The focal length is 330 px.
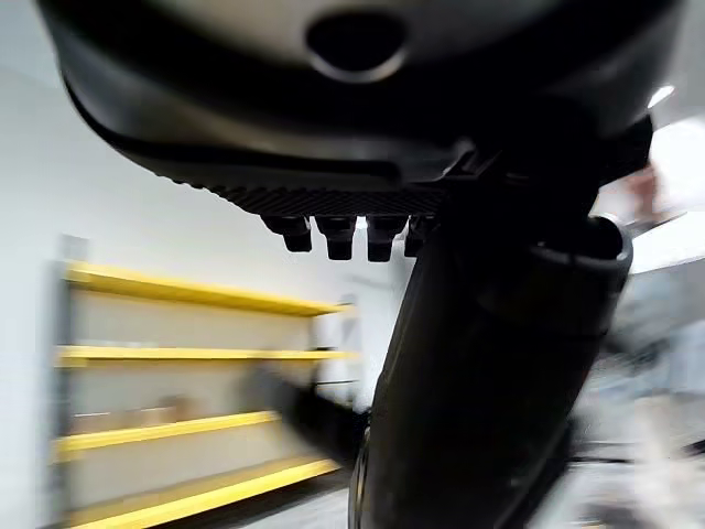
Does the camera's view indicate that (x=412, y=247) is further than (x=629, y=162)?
Yes

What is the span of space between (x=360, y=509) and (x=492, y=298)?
8.1 cm

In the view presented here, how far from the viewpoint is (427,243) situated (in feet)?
0.24

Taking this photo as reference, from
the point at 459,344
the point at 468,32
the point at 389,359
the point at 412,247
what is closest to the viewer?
the point at 468,32

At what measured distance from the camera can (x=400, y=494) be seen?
0.08 metres

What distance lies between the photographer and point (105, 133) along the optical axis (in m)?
0.06

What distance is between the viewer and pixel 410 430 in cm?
7.9

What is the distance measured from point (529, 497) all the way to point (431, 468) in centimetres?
2.6

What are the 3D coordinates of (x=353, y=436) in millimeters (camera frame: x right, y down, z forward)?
(-8, 74, 158)

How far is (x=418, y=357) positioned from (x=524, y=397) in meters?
0.02

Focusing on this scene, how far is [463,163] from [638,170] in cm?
3.6

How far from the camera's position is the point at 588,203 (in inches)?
2.36

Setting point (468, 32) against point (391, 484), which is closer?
point (468, 32)

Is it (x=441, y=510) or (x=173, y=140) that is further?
(x=441, y=510)

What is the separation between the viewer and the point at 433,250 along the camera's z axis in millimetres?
71

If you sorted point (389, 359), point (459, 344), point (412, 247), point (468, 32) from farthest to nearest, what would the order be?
point (412, 247) → point (389, 359) → point (459, 344) → point (468, 32)

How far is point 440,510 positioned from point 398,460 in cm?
1.6

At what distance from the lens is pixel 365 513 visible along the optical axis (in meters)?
0.09

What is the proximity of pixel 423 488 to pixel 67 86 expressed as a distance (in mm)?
106

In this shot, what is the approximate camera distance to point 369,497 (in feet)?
0.30

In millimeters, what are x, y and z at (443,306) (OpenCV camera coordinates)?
(15, 6, 68)

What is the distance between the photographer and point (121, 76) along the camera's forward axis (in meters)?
0.05

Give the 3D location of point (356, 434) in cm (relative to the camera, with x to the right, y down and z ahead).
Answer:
(-0.6, 7.2, 15.5)
